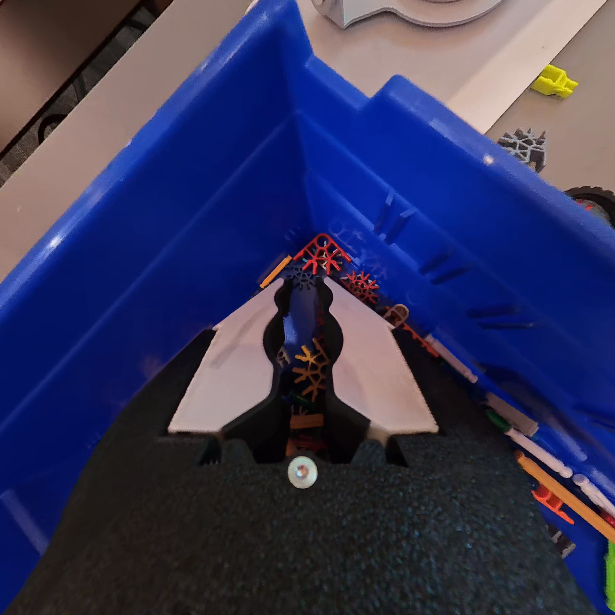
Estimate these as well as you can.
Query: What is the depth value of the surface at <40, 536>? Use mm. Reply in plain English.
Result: The camera sees the surface at <40, 536> at a depth of 113 mm.
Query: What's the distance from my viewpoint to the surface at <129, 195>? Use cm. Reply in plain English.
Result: The camera sees the surface at <129, 195> at a depth of 6.4 cm.
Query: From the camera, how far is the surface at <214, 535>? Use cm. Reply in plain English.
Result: The range from the camera to the surface at <214, 535> is 4.3 cm.
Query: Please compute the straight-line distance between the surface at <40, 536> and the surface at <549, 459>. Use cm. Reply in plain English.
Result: From the surface at <40, 536> to the surface at <549, 459> it is 23.7 cm.
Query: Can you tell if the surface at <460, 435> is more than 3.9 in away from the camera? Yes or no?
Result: no
